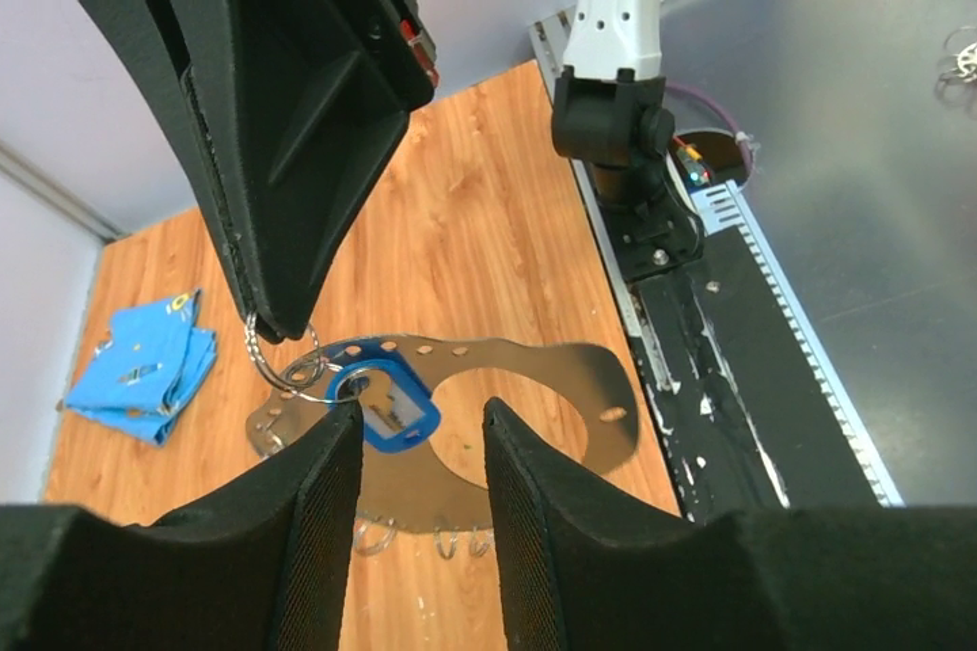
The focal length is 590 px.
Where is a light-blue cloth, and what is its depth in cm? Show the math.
Pixel: (133, 392)
Edges: (113, 427), (189, 293)
Span in the image = sqrt((189 - 113)^2 + (427 - 293)^2) = 154 px
Physical span: about 18.7 cm
Distance from the camera = focal length * physical span / span in the image = 590 * 18.7 / 154 = 71.6 cm
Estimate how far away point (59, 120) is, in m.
0.79
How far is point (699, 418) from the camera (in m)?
0.45
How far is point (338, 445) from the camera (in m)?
0.11
